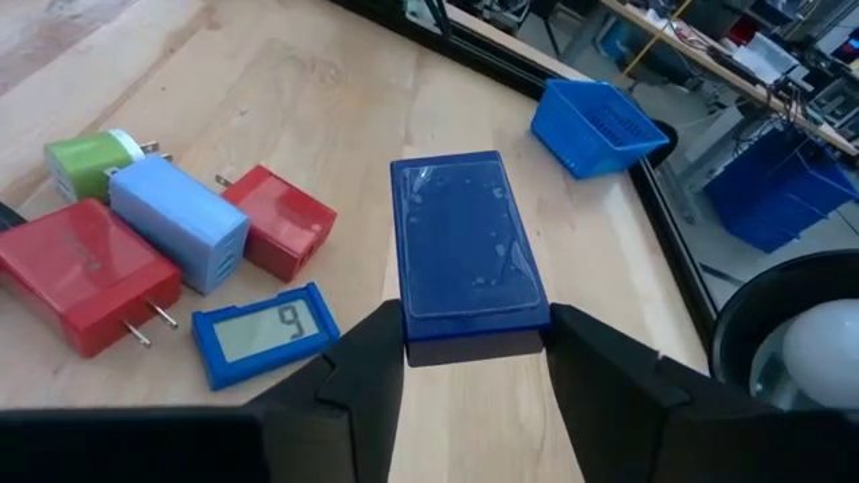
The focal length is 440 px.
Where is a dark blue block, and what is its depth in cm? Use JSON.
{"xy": [475, 306], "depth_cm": 10.2}
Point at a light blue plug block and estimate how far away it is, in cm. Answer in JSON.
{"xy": [192, 226], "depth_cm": 19.4}
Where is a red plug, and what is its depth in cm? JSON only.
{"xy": [85, 273], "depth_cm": 17.9}
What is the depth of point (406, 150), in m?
0.375
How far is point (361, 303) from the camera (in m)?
0.260
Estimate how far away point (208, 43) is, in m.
0.349
